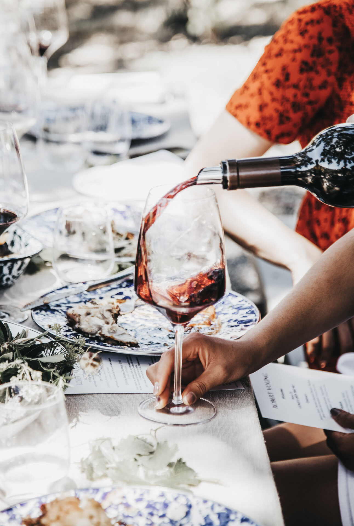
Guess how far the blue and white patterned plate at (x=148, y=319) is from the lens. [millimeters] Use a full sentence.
The depth of the blue and white patterned plate at (x=148, y=319) is 987 millimeters.
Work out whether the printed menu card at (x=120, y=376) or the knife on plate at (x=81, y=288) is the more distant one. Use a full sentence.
Of the printed menu card at (x=120, y=376) and the knife on plate at (x=81, y=288), the more distant from the viewpoint is the knife on plate.
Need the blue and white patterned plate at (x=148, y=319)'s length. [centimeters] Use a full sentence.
Measured along its longest side, the blue and white patterned plate at (x=148, y=319) is about 25.6 centimeters.
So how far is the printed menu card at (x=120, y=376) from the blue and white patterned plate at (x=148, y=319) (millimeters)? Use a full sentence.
Measured in 3D, the distance from the printed menu card at (x=120, y=376) to the blue and white patterned plate at (x=148, y=319) is 117 millimeters.
